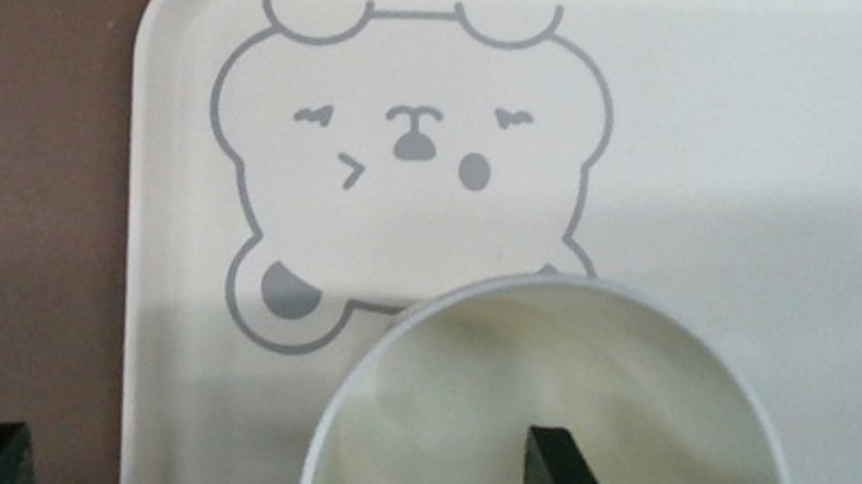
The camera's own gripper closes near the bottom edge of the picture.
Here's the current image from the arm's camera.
Which direction and how far sideways to align the fingertips with the white cup at [437, 472]?
Answer:
right by 3.7 centimeters
How far is the white cup at [437, 472] in front of your fingers, counting only the direction they point?
Answer:
4.1 centimeters
